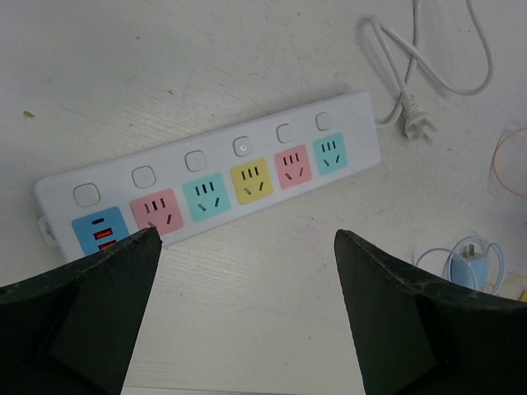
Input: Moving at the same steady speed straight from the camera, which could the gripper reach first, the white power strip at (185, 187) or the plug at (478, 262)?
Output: the white power strip
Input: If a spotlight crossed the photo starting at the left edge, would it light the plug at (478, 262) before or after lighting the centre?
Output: after
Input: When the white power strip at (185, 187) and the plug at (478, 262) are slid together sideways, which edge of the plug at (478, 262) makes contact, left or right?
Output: left
